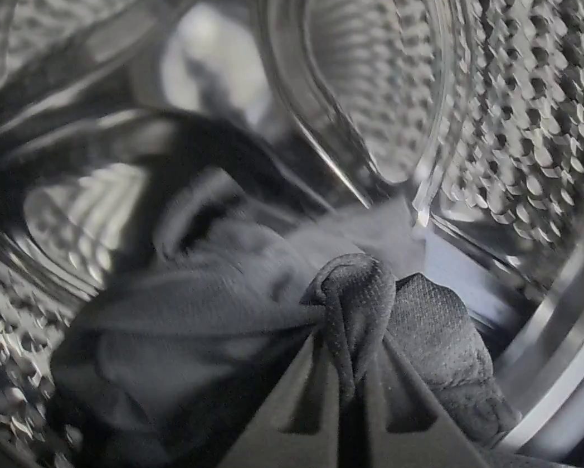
How far is the spot at pixel column 536, row 139 from me, looking through this camera? Round it.
Answer: 17 cm.
So how far away from us is the spot at pixel column 571, row 174 in this picture? Round it.
Answer: 15 cm.
please estimate depth for the spot at pixel column 577, row 88
Round it.
Answer: 13 cm.
What depth does the camera see the spot at pixel column 491, row 175 at? Round it.
Answer: 22 cm.
How far off is the spot at pixel column 88, row 129 from whoever took this picture? Round it.
Answer: 17 cm.
Please give distance of the spot at pixel column 448, row 27 from the spot at pixel column 571, row 174. Round it.
Answer: 19 cm.
